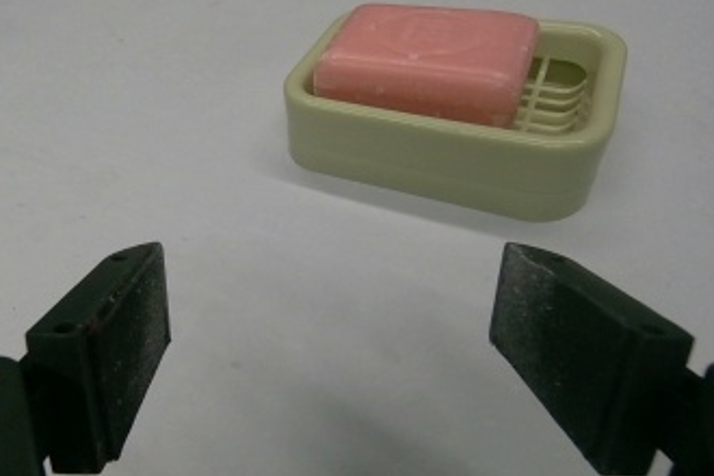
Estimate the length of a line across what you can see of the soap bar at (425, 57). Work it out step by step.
Real size ≈ 7.2 cm
Opposite edges: (332, 43), (526, 73)
Size in the image = √((526 − 332)² + (73 − 43)²) = 196 px
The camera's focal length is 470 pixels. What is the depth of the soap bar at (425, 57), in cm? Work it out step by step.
Depth = focal length × real size / size in the image = 470 × 7.2 / 196 = 17.3 cm
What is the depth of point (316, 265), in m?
0.174
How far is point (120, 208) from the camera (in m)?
0.211
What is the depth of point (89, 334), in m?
0.068
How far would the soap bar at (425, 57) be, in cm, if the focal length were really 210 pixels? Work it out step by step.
Depth = focal length × real size / size in the image = 210 × 7.2 / 196 = 7.7 cm
